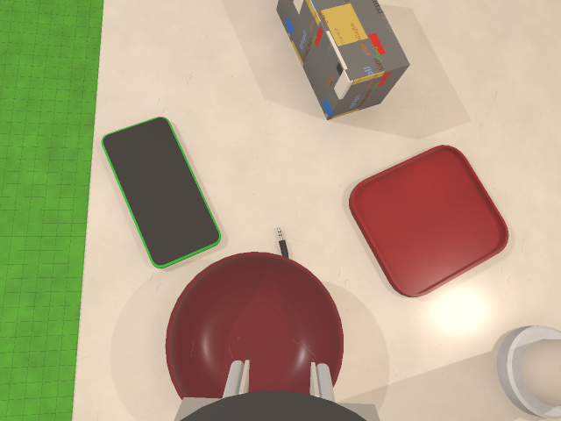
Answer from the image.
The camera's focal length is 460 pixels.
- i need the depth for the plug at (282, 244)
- It's about 466 mm away.
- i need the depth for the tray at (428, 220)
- It's about 506 mm away.
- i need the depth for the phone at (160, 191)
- It's about 458 mm away.
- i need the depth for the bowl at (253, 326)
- It's about 441 mm away.
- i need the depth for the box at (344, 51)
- It's about 453 mm away.
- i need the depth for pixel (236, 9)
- It's about 541 mm away.
